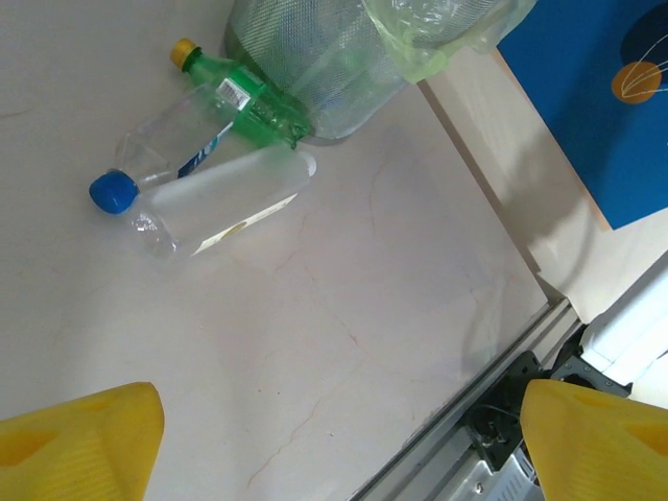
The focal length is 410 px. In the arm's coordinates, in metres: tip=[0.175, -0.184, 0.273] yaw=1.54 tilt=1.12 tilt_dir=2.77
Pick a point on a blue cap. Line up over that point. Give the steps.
Blue cap: pixel (115, 192)
Going straight down, the gripper lands at: (125, 471)
Gap right in the picture ≈ -0.061 m
Gap up in the picture ≈ 0.187 m
Picture right, in the arm's axes = (cos(yaw), sin(yaw)) = (cos(1.54), sin(1.54)) = (0.031, 1.000)
Picture up, in the arm's axes = (-sin(yaw), cos(yaw)) = (-1.000, 0.031)
Move = gap right × picture right + gap up × picture up = -0.061 × (0.031, 1.000) + 0.187 × (-1.000, 0.031) = (-0.189, -0.055) m
Target = tip + move = (0.175, -0.184) + (-0.189, -0.055) = (-0.014, -0.239) m
Length of the move = √((-0.189)² + (-0.055)²) = 0.197 m
Lined up already (within 0.02 m)? 0.197 ≥ 0.02, so no
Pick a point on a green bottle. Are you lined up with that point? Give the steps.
Green bottle: pixel (269, 117)
Going straight down, the gripper lands at: (125, 471)
Gap right in the picture ≈ 0.053 m
Gap up in the picture ≈ 0.336 m
Picture right, in the arm's axes = (cos(yaw), sin(yaw)) = (cos(1.54), sin(1.54)) = (0.031, 1.000)
Picture up, in the arm's axes = (-sin(yaw), cos(yaw)) = (-1.000, 0.031)
Move = gap right × picture right + gap up × picture up = 0.053 × (0.031, 1.000) + 0.336 × (-1.000, 0.031) = (-0.334, 0.063) m
Target = tip + move = (0.175, -0.184) + (-0.334, 0.063) = (-0.159, -0.121) m
Length of the move = √((-0.334)² + 0.063²) = 0.340 m
Lined up (within 0.02 m)? 0.340 ≥ 0.02, so no
